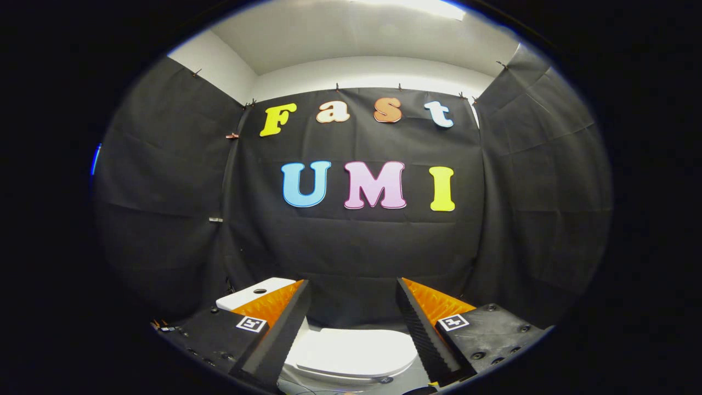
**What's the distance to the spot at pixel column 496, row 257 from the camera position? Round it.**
78cm

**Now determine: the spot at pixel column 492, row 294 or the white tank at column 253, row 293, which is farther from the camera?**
the spot at pixel column 492, row 294

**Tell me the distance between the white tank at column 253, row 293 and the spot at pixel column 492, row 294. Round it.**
121cm

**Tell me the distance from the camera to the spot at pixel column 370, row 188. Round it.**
103cm

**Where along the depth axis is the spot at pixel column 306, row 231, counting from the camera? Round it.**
99cm

